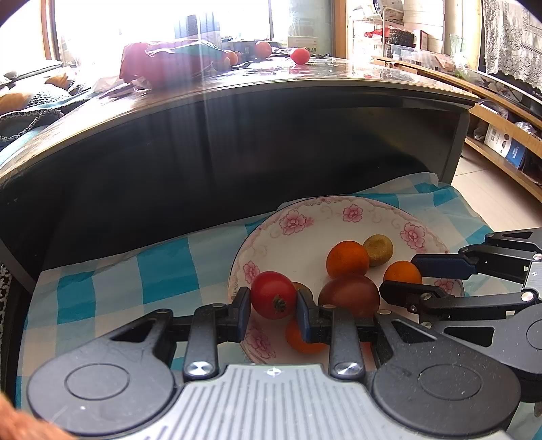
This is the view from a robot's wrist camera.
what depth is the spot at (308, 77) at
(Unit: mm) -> 170 mm
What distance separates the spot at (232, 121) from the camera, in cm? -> 17.4 cm
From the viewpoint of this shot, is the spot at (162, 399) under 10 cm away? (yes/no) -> yes
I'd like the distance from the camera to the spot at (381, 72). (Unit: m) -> 0.245 m
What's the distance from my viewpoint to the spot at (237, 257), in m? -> 0.187 m
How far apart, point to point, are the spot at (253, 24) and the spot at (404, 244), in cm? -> 256.1 cm
